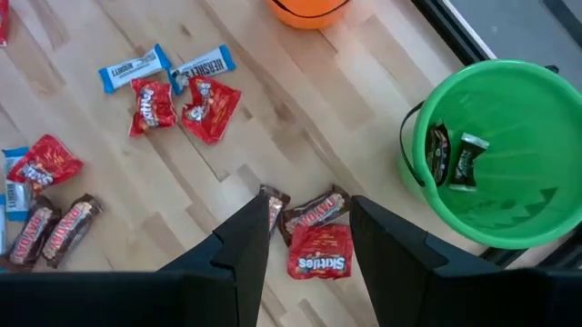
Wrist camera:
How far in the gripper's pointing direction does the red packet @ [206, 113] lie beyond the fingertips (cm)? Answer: 28.3 cm
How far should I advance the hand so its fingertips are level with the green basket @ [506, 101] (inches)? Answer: 8.3 in
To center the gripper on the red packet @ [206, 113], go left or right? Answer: Left
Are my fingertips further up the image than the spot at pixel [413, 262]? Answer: Yes
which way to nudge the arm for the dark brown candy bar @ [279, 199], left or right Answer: Left
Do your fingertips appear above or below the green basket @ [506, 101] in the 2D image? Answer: Below
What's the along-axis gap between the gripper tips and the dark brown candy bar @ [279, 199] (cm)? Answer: 23.5 cm
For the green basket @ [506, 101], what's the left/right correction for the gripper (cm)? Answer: Right by 21.3 cm
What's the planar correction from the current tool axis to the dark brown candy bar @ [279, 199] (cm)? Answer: Left by 2.4 cm and down by 11.9 cm
